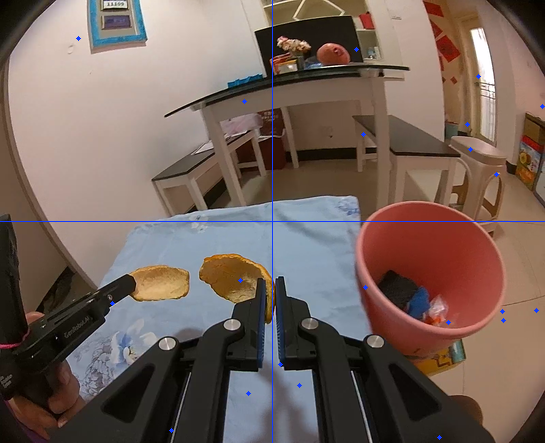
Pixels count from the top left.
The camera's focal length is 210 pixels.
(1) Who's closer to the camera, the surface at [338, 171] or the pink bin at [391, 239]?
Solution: pink bin at [391, 239]
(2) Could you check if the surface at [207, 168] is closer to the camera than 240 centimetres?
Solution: yes
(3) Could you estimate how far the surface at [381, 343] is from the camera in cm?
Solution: 6.3
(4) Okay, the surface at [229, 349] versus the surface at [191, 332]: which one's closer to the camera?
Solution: surface at [229, 349]
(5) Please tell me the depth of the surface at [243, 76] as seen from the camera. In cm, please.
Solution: 148.5
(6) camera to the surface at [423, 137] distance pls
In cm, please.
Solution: 69.6
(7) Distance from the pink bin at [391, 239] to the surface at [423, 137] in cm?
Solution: 77.9
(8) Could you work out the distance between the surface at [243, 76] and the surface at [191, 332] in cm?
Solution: 196.1
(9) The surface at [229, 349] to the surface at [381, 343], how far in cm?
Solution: 5.8
